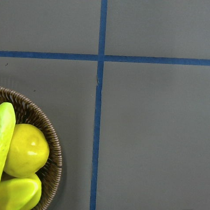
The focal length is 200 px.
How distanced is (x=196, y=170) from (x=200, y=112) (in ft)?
0.319

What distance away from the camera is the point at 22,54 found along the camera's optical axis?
33.6 cm

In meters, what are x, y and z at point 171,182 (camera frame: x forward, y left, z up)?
(0.342, -0.111, -0.130)

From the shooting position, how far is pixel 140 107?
0.337 m

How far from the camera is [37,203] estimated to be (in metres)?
0.301

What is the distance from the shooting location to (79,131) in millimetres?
340

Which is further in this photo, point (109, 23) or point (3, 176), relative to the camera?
point (109, 23)

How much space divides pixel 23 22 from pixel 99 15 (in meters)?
0.127

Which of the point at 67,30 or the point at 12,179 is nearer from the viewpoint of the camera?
the point at 12,179

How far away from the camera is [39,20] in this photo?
1.092ft

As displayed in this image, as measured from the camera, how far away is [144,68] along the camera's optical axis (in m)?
0.334

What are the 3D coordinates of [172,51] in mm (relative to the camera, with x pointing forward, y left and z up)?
(331, -109, 87)

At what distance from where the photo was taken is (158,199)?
344 mm

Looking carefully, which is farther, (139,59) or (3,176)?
(139,59)

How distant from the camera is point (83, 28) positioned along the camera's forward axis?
1.089ft

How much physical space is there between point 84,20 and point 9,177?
0.266 metres

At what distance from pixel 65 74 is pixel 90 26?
0.088m
